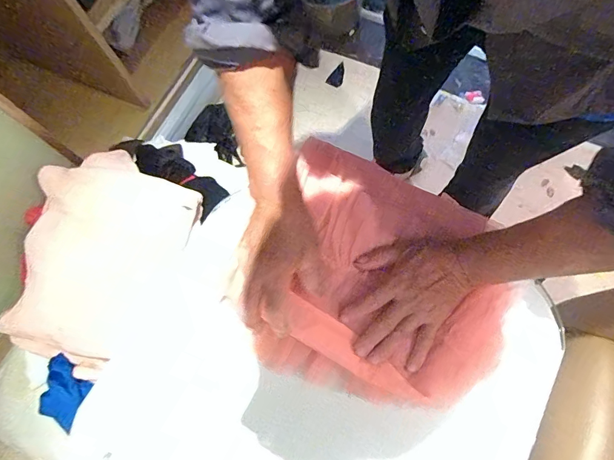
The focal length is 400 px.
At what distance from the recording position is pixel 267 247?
16.98 inches

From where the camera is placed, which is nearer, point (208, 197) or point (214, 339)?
point (214, 339)

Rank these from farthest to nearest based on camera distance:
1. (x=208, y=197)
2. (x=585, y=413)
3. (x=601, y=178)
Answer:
(x=208, y=197)
(x=585, y=413)
(x=601, y=178)

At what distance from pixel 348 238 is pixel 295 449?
275 mm

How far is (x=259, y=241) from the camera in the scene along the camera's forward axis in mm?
436

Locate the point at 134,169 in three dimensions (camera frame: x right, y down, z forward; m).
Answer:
(-0.338, -0.120, 0.807)

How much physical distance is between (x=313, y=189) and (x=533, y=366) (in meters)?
0.38

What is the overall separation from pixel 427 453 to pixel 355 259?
1.027ft

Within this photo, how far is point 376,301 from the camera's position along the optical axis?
47.1 centimetres

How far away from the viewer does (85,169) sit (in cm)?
79.0

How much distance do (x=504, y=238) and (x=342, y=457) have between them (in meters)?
0.33

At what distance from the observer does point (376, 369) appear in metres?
0.49

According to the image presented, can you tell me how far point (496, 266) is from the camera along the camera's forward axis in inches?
16.42

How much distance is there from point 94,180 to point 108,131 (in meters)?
0.31

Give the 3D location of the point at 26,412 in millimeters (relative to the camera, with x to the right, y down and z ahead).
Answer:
(-532, 349, 791)

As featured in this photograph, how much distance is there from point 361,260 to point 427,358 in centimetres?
14.1

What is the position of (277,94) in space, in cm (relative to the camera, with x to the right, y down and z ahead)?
(-2.8, -13.3, 39.1)

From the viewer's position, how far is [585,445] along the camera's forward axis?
588mm

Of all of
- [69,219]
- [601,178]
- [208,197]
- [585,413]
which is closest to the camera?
[601,178]

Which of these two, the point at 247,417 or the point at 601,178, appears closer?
the point at 601,178

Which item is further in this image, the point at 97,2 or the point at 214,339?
the point at 97,2

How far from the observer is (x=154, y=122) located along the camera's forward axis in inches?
41.22

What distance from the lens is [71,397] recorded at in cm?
77.0
